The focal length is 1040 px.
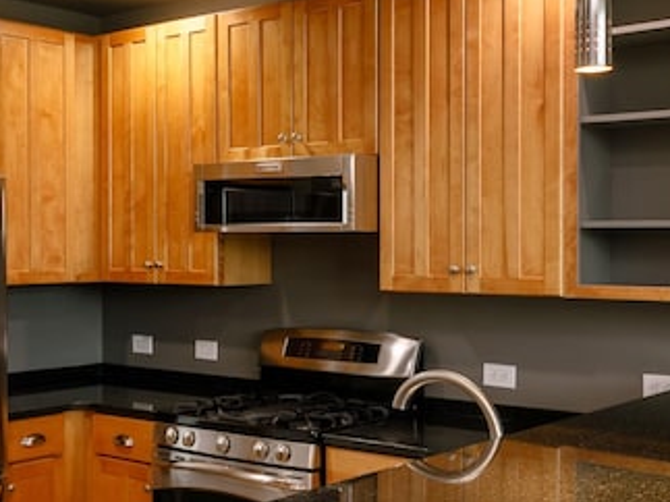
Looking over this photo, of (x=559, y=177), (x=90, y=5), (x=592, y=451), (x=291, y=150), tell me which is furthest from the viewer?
(x=90, y=5)

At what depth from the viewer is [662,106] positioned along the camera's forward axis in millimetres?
3401

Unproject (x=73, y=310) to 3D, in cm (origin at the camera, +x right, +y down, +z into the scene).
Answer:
(-125, 28, 492)

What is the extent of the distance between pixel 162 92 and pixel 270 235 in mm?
747

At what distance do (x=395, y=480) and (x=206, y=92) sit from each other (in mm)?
2467

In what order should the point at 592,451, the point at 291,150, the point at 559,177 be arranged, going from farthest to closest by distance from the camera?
the point at 291,150 > the point at 559,177 > the point at 592,451

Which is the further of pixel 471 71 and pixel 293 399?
pixel 293 399

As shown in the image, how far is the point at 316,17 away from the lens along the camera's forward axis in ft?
12.5

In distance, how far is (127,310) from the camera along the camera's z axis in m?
4.96

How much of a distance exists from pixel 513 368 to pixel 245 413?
0.98 m

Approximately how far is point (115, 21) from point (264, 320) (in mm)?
1653

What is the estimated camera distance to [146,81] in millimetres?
4341

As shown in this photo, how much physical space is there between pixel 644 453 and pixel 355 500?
0.74 meters

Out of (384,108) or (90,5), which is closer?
(384,108)

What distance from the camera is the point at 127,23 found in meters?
4.88

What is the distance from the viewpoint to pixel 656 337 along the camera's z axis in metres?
3.43

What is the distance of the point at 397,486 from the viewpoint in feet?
6.35

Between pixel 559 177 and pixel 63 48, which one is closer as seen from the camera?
pixel 559 177

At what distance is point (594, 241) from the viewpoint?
3352 mm

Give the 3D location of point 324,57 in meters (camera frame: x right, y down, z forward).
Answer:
(-0.04, -0.70, 3.79)

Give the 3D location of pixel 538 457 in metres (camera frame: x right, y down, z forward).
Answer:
(0.42, 0.43, 2.19)

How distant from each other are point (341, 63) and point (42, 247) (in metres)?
1.51

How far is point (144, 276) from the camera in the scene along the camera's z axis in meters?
4.36
